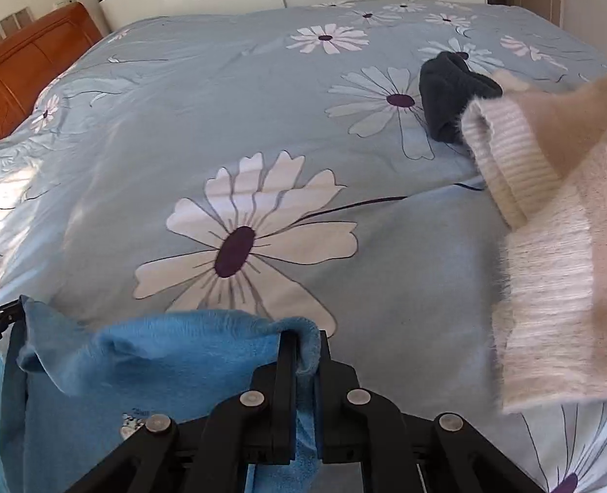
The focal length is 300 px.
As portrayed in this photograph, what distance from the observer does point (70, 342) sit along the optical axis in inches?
6.98

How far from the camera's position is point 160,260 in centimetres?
24.2

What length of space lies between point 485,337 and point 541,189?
0.394ft

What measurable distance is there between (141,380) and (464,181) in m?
0.272

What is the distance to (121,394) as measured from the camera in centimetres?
15.1

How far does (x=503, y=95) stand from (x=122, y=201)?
0.427 meters

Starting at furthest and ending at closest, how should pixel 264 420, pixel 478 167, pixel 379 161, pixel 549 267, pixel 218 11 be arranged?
pixel 218 11 > pixel 379 161 > pixel 478 167 > pixel 549 267 > pixel 264 420

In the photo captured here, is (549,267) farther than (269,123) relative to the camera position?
No

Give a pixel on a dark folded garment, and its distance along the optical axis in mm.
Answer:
(450,92), 206 mm

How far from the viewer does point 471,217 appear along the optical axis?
0.190 m

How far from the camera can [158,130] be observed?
44.1 cm

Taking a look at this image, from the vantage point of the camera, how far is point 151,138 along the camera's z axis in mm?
427

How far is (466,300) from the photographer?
156 mm

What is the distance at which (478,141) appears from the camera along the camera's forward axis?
0.668 ft

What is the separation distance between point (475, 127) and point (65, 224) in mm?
528

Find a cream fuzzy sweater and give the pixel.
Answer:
[593,239]

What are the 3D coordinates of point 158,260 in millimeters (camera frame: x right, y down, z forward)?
(-128, 11, 243)

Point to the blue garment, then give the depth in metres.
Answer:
(182, 346), 0.142 metres

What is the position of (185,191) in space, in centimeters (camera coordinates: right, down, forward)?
(-12.3, -5.9, 29.5)

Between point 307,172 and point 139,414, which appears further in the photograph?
point 307,172
